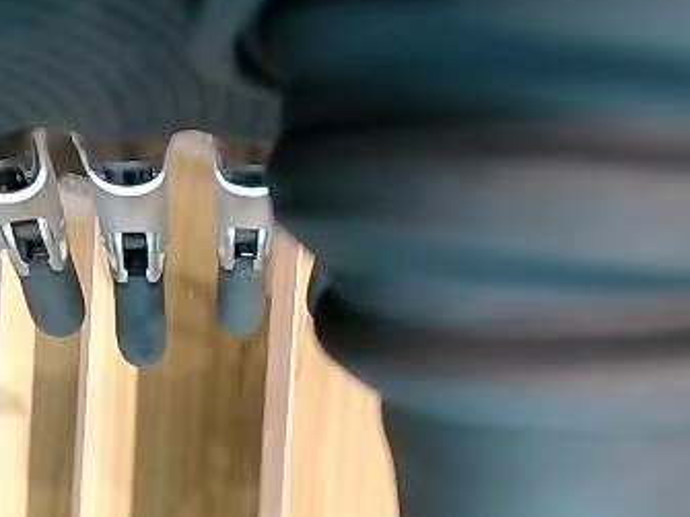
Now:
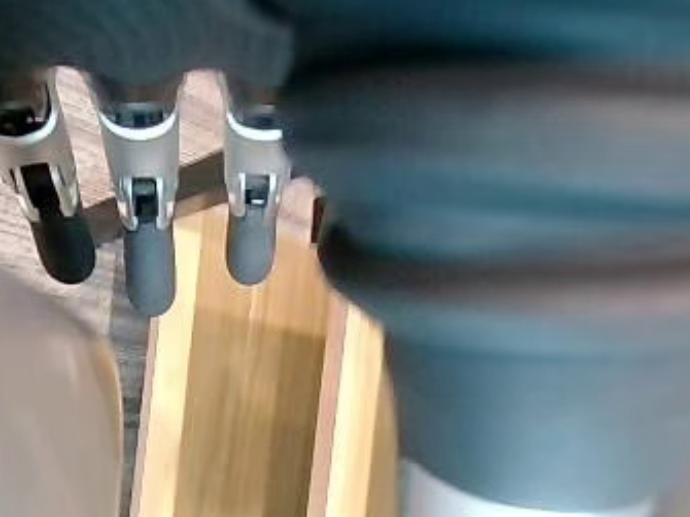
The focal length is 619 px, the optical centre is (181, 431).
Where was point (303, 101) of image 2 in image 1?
on the gripper
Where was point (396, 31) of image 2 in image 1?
on the gripper
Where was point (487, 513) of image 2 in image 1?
on the gripper
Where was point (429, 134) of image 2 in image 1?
on the gripper
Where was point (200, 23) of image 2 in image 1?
on the gripper
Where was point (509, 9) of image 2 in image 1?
on the gripper
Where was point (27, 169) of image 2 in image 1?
on the gripper
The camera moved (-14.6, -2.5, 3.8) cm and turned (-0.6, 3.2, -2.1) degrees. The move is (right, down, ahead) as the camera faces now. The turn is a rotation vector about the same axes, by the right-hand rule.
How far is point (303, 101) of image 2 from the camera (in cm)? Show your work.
Match in image 1: it moves with the camera, so can't triangulate
Depth by eye ≈ 4.2 cm
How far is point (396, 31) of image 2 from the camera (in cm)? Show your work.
Match in image 1: it moves with the camera, so can't triangulate
Depth by eye ≈ 3.5 cm
